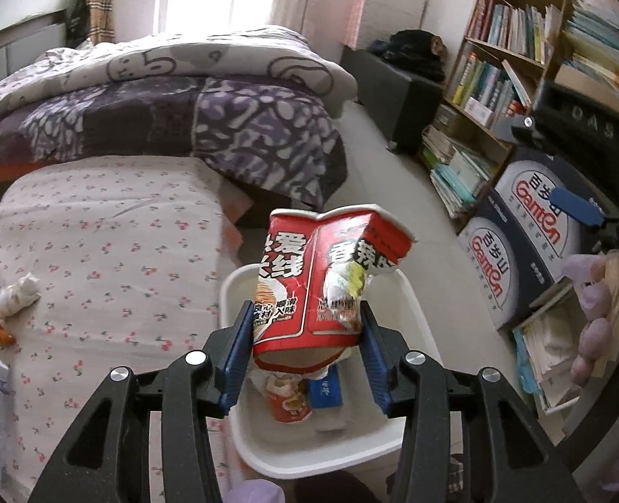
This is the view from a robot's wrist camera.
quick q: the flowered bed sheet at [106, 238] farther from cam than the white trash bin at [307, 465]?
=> Yes
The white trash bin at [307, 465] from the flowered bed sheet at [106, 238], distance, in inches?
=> About 13.2 inches
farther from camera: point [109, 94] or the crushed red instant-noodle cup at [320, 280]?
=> Point [109, 94]
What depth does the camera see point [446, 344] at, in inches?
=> About 22.0 inches
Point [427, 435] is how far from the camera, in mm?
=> About 46 millimeters
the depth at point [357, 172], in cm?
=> About 97.1 centimeters
